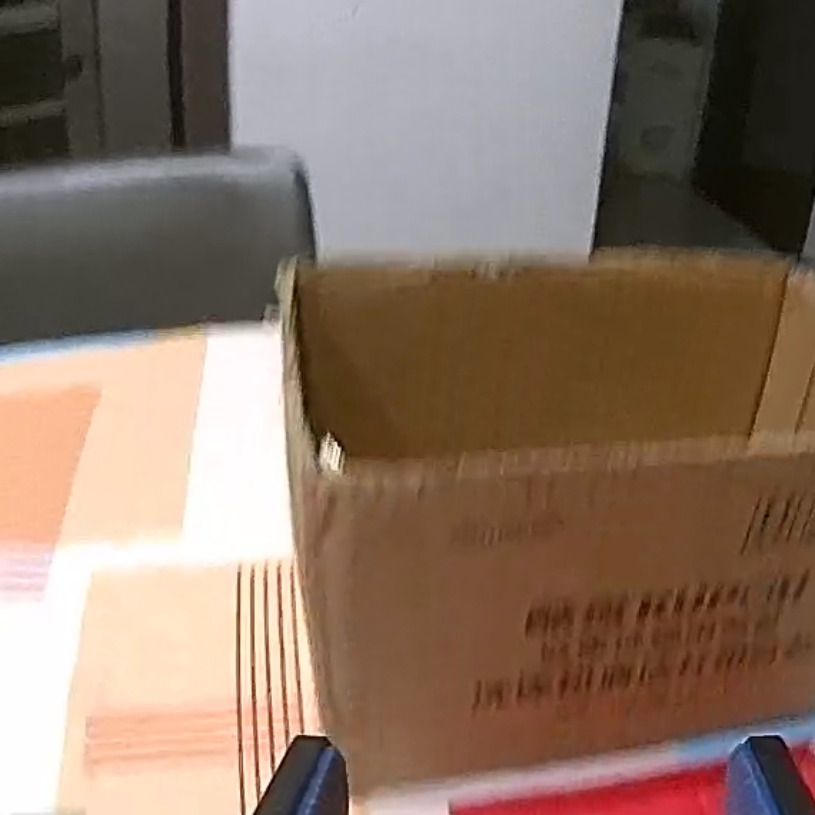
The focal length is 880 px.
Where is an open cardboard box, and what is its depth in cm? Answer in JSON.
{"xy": [605, 548], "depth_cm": 26.3}
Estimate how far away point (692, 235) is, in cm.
290.9
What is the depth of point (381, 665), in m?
0.272
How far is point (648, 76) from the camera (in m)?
3.157
